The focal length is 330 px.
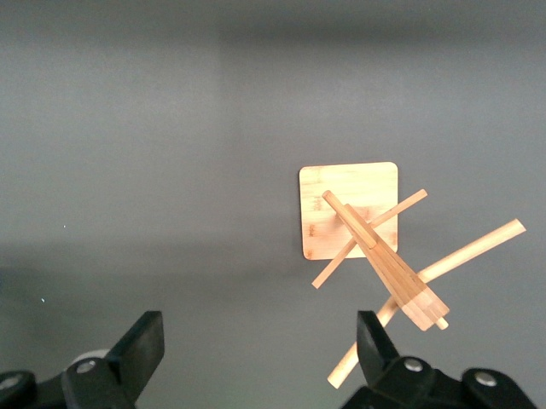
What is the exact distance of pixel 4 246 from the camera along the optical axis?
1.964 ft

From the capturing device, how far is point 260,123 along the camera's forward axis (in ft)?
1.791

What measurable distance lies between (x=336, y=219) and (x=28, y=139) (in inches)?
21.54

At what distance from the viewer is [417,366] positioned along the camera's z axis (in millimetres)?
102

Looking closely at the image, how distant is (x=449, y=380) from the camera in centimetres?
10.2

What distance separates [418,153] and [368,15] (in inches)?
9.15

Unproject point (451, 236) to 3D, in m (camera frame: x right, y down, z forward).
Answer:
(0.305, 0.053, 0.569)

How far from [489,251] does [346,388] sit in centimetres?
36.3

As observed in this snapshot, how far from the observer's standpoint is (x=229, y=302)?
60.3 cm

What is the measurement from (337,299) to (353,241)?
0.684 ft

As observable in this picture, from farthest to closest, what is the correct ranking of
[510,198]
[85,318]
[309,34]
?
[85,318] > [510,198] > [309,34]

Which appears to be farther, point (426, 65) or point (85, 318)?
point (85, 318)

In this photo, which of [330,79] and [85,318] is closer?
[330,79]

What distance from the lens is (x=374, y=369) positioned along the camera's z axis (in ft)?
0.403

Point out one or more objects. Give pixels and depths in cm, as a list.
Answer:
- wooden rack (375,247): 32.6 cm

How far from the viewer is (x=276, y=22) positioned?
51.8 cm

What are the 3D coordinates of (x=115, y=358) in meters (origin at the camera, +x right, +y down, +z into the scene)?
(-0.056, 0.054, 0.115)

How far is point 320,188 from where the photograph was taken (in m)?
0.550
